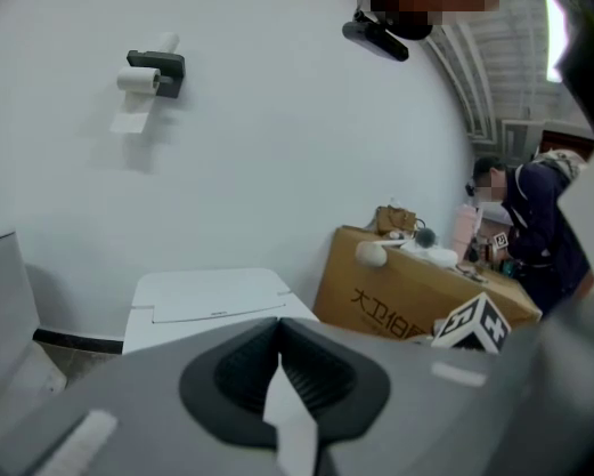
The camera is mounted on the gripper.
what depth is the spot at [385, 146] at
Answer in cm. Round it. roughly 89 cm
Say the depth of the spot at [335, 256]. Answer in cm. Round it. roughly 82 cm
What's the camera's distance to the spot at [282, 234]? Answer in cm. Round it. roughly 70 cm
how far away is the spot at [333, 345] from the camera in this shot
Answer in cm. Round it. roughly 7 cm
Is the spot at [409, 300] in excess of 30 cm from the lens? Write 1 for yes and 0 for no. 1
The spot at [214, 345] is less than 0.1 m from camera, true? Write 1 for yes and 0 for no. 1
